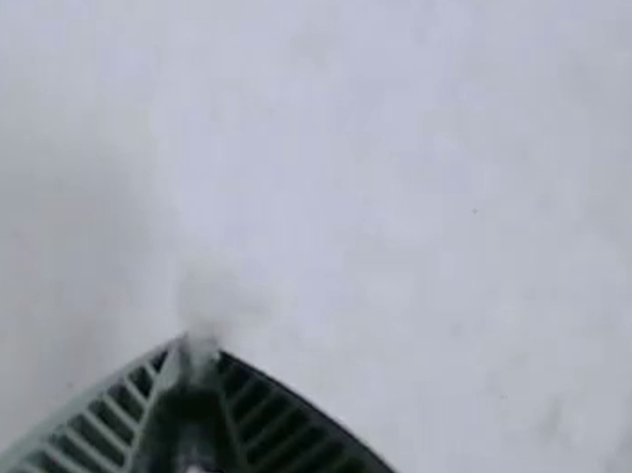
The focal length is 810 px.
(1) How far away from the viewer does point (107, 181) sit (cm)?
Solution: It's roughly 14.3 cm from the lens.
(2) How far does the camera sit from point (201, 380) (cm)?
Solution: Roughly 12.2 cm.
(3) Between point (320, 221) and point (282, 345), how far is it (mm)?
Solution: About 23 mm apart.
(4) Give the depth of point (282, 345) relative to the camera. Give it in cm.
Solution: Roughly 14.7 cm from the viewpoint.
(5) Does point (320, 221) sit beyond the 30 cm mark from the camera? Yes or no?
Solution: no
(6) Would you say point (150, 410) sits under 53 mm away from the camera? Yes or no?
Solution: no
